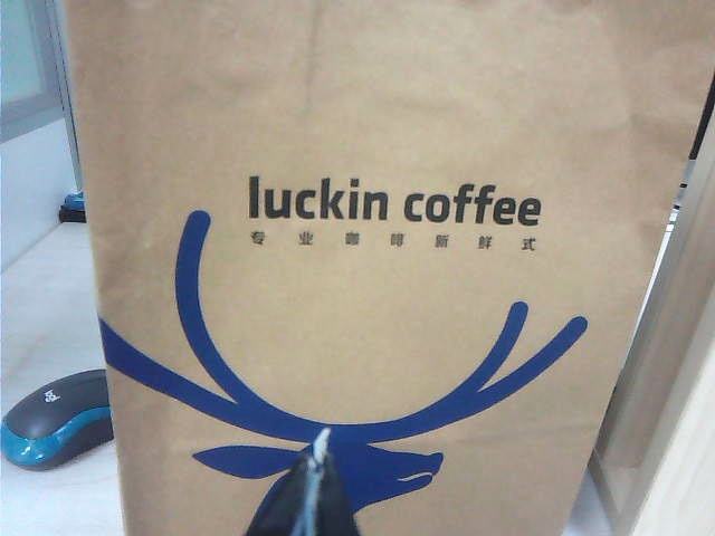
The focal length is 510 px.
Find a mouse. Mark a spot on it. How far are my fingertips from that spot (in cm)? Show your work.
Where the fingertips would meet: pixel (317, 472), depth ≈ 9.5 cm
Mouse: pixel (56, 419), depth ≈ 32.3 cm
Ahead = object depth - fingertip depth = 32.3 - 9.5 = 22.8 cm
Right of the fingertips ≈ -18.8 cm
Down from the fingertips ≈ 5.7 cm
Distance = sqrt(ahead^2 + right^2 + down^2) = sqrt(22.8^2 + (-18.8)^2 + 5.7^2) = 30.1 cm
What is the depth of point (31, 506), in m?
0.30
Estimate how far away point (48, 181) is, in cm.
63.6
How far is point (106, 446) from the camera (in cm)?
34.2
